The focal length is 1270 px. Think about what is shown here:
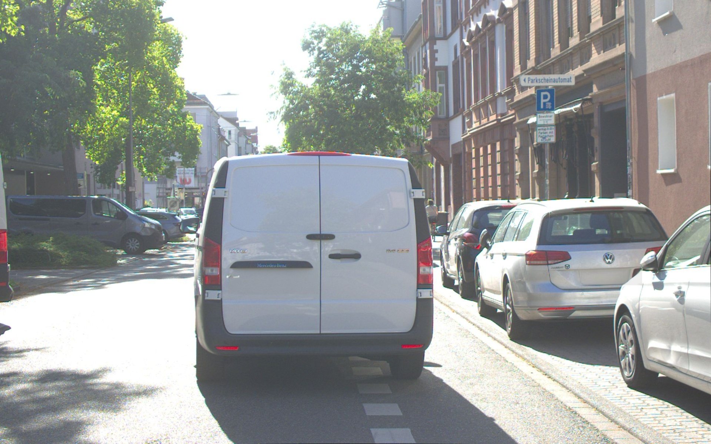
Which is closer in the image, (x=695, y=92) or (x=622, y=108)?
(x=695, y=92)

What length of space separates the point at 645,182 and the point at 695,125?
3.23m

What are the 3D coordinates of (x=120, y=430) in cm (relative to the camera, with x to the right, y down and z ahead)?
(-153, 139, 833)

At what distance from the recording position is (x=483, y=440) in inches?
319

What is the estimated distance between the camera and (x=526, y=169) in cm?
4101

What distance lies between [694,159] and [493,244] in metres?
7.91

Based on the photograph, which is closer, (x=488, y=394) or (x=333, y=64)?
(x=488, y=394)

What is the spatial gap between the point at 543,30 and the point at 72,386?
27.5 meters

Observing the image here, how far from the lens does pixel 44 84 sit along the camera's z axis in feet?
103

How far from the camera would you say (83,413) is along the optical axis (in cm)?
902

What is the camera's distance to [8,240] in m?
15.9

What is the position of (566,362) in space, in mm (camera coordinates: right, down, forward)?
(2031, 1370, 12082)

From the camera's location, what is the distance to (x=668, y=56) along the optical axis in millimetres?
23603

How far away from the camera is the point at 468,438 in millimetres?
8479

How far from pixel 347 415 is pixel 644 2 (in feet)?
58.7

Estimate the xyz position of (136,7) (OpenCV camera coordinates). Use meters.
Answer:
(-7.78, -7.47, 45.53)

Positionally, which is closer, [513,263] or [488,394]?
[488,394]

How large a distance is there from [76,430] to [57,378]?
267 centimetres

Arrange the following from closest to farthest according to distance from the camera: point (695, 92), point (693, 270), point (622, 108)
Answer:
point (693, 270)
point (695, 92)
point (622, 108)

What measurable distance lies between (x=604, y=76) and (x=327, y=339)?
20367mm

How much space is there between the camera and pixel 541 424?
8.72 meters

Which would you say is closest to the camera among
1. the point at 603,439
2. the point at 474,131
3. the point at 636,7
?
the point at 603,439

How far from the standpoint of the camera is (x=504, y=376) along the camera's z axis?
1109 cm
